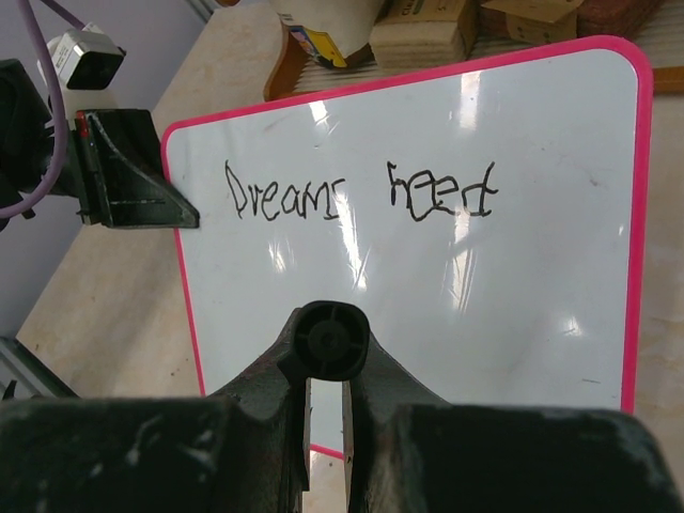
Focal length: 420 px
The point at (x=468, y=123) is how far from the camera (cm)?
approximately 23.8 cm

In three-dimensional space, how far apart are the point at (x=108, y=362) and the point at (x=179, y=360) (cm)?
approximately 13.0 cm

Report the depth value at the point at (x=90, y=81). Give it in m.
approximately 0.348 m

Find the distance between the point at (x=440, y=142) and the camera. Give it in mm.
approximately 248 mm

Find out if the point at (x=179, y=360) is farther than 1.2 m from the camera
no

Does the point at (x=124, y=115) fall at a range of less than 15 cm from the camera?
no

